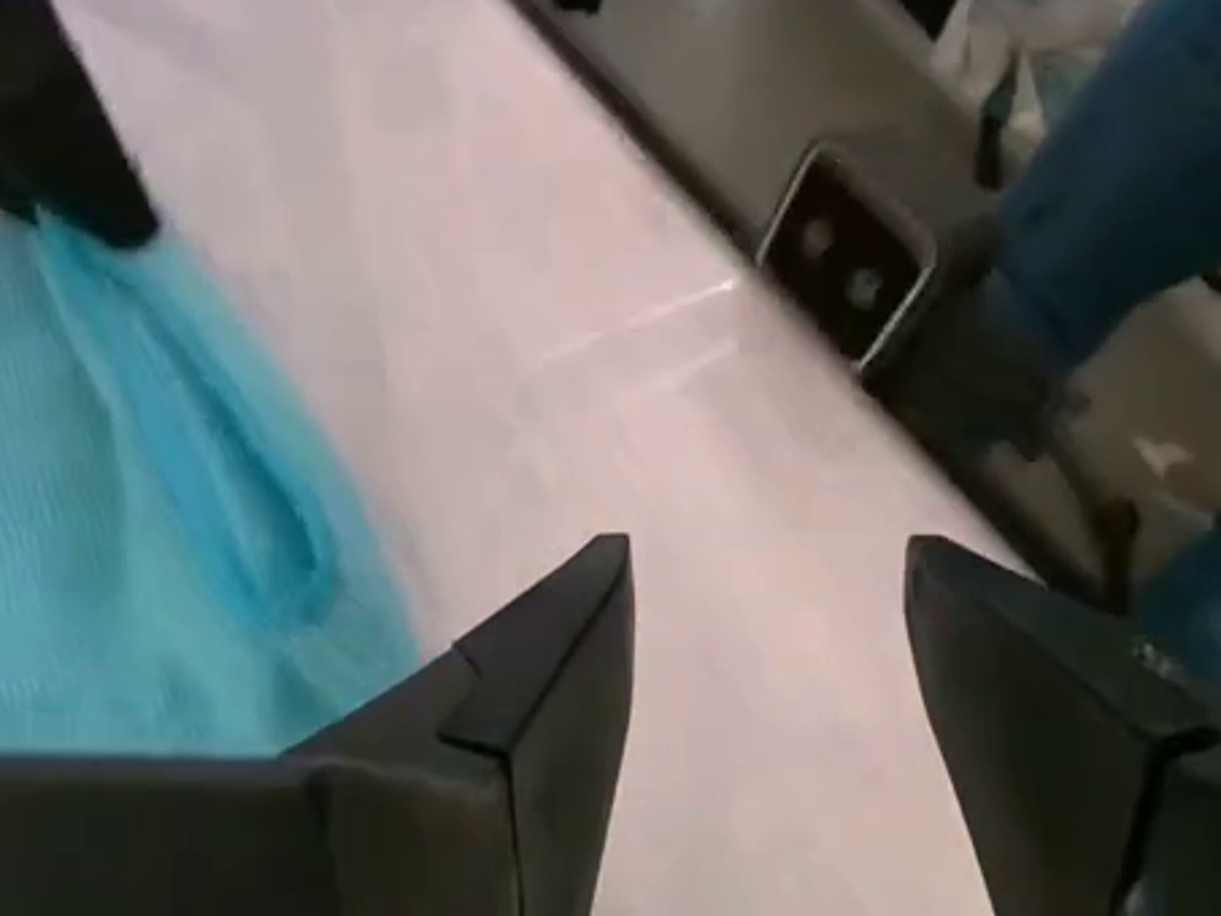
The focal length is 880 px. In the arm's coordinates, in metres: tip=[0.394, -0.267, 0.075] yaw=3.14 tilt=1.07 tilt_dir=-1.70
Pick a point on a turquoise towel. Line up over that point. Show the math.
Turquoise towel: pixel (109, 590)
Where the gripper would land: (672, 776)
Offset right in the picture ≈ -0.106 m
Offset up in the picture ≈ 0.026 m
Picture right, in the arm's axes = (cos(yaw), sin(yaw)) = (cos(3.14), sin(3.14)) = (-1.000, 0.002)
Picture up, in the arm's axes = (-sin(yaw), cos(yaw)) = (-0.002, -1.000)
Move = offset right × picture right + offset up × picture up = -0.106 × (-1.000, 0.002) + 0.026 × (-0.002, -1.000) = (0.106, -0.026) m
Goal = tip + move = (0.394, -0.267) + (0.106, -0.026) = (0.500, -0.293) m
Length of the move = √(0.106² + (-0.026)²) = 0.109 m
Already lined up (within 0.02 m)? 0.109 ≥ 0.02, so no
